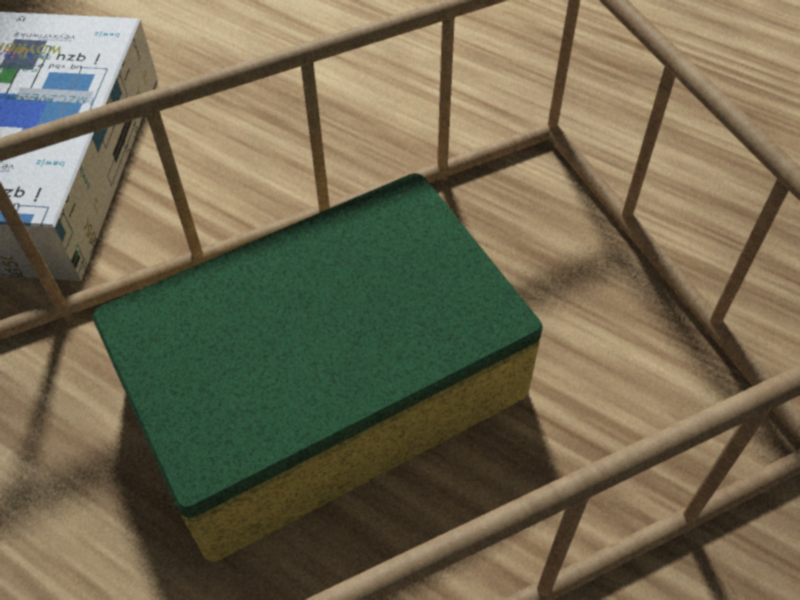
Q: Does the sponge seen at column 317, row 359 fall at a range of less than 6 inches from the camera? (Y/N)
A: N
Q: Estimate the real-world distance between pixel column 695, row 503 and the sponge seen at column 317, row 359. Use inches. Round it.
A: 4 inches
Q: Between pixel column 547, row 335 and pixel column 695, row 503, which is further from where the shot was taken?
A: pixel column 547, row 335
